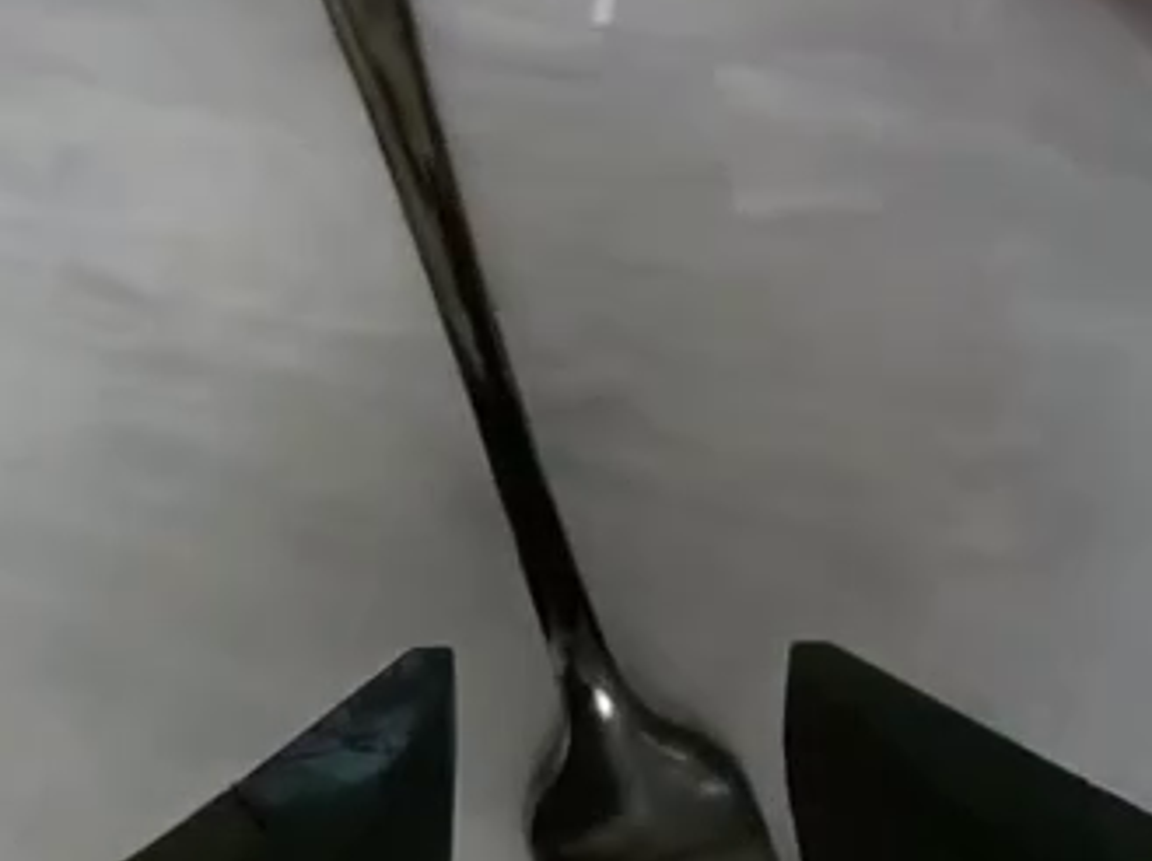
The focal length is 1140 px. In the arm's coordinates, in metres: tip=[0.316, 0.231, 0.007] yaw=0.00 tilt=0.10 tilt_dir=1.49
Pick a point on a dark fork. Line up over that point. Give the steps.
Dark fork: pixel (649, 841)
Spot straight below the gripper: (597, 673)
Error right in the picture ≈ 0.006 m
Error up in the picture ≈ -0.018 m
Picture right, in the arm's axes = (cos(yaw), sin(yaw)) = (cos(0.00), sin(0.00)) = (1.000, 0.000)
Picture up, in the arm's axes = (-sin(yaw), cos(yaw)) = (0.000, 1.000)
Move = error right × picture right + error up × picture up = 0.006 × (1.000, 0.000) + (-0.018) × (0.000, 1.000) = (0.006, -0.018) m
New position = tip + move = (0.316, 0.231) + (0.006, -0.018) = (0.322, 0.213) m
Distance to move = √(0.006² + (-0.018)²) = 0.019 m
Lined up before the move (within 0.02 m)? 0.019 < 0.02, so yes
